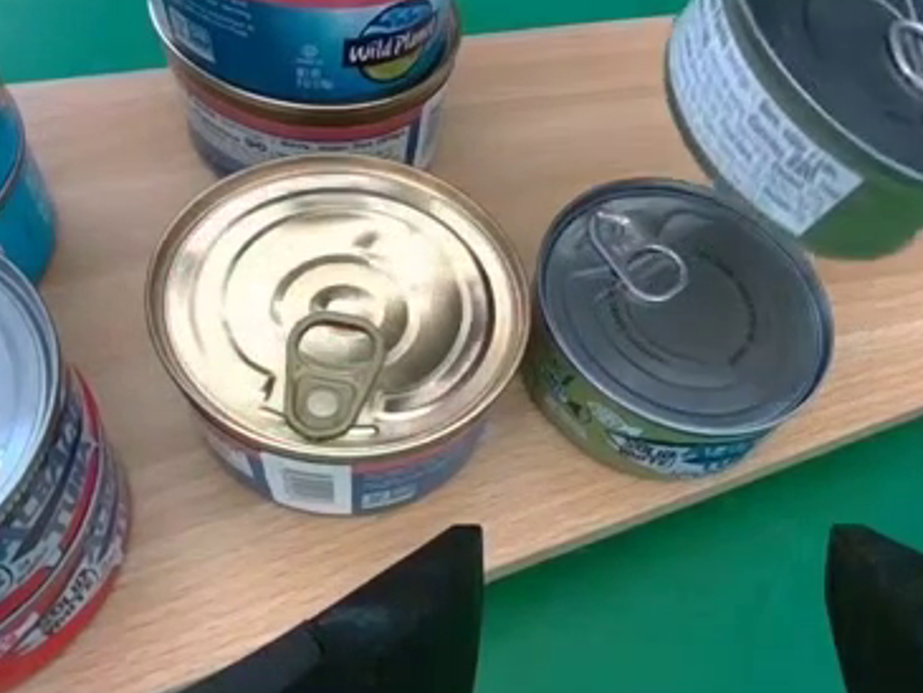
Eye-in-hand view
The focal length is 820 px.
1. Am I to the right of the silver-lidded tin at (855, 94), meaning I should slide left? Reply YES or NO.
NO.
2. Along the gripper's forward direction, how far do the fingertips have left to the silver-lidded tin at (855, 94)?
Roughly 8.8 centimetres.
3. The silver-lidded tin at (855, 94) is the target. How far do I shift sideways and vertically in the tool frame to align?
Right: 5.2 centimetres / up: 6.1 centimetres.
